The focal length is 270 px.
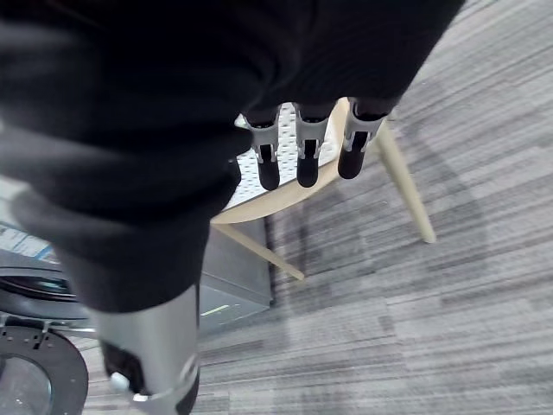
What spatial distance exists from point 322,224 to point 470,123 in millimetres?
421

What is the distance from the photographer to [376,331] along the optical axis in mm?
606

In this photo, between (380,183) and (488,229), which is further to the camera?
(380,183)

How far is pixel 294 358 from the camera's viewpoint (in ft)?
2.28

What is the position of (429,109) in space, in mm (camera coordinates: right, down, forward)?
(432, -290, 716)

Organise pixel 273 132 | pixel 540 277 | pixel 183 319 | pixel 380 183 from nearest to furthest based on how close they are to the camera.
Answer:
pixel 183 319 < pixel 273 132 < pixel 540 277 < pixel 380 183

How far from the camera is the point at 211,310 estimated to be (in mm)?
733

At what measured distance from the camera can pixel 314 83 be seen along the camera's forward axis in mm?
78

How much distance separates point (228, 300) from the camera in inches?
26.78

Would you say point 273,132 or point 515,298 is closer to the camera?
point 273,132

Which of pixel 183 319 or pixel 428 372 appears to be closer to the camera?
pixel 183 319

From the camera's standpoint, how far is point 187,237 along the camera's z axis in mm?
64

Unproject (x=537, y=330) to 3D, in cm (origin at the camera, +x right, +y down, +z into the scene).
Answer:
(46.7, 18.8, 45.8)

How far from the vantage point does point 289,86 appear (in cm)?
7.9

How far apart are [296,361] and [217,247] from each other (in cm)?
35.1

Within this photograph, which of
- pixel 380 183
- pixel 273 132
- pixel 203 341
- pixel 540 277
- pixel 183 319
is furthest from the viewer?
pixel 203 341

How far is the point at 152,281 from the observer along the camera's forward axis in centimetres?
6.5

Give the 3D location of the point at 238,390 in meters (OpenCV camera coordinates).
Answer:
(-0.071, 0.472, 0.761)

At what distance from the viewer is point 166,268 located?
0.07m

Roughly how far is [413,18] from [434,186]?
686 millimetres

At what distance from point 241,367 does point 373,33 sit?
33.67 inches

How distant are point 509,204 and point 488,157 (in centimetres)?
11.7
